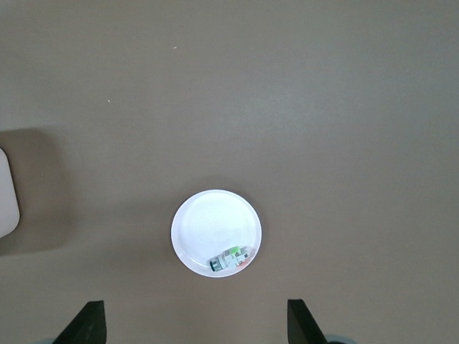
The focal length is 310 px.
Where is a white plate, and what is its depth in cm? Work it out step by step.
Position in the image: (216, 220)
Opposite edges: (171, 233), (261, 233)
Apparent span = 261 - 171 = 90 px
Real span ≈ 18.3 cm
Distance = focal length × real span / apparent span = 310 × 18.3 / 90 = 63.0 cm
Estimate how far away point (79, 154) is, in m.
0.63
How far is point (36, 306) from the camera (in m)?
0.68
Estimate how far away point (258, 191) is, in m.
0.63
